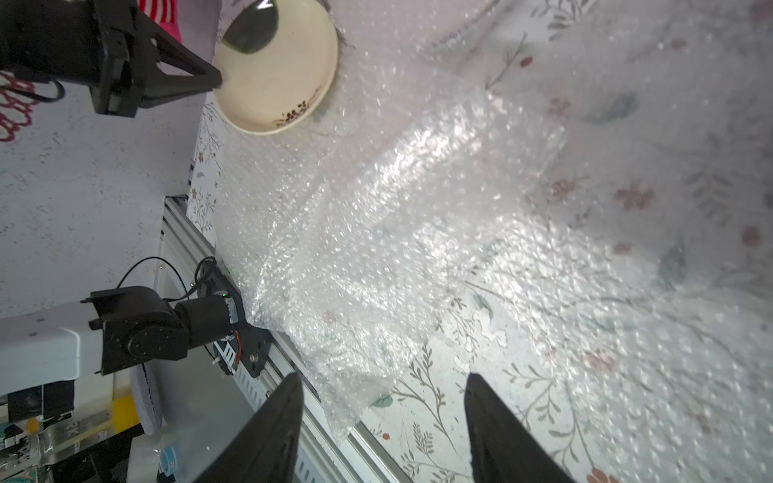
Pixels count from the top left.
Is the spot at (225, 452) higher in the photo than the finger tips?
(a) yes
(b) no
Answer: b
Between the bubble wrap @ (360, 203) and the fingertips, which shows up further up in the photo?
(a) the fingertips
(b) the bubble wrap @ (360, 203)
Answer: b
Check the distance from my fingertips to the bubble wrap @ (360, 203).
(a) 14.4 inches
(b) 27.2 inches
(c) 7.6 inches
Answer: c
